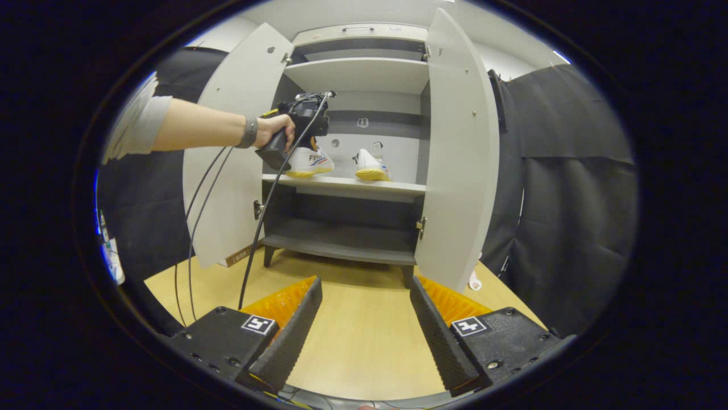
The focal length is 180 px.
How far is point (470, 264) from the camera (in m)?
0.204
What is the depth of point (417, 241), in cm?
46.8
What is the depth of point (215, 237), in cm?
30.5
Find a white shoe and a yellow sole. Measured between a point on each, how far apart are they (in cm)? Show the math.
White shoe: at (311, 163), depth ≈ 38.5 cm
Yellow sole: at (367, 174), depth ≈ 40.8 cm
Gap across the image ≈ 12.8 cm
Depth gap = 40.8 - 38.5 = 2.3 cm
Straight-line distance = √(gap across the image² + depth gap²) = √(12.8² + 2.3²) = 13.0 cm
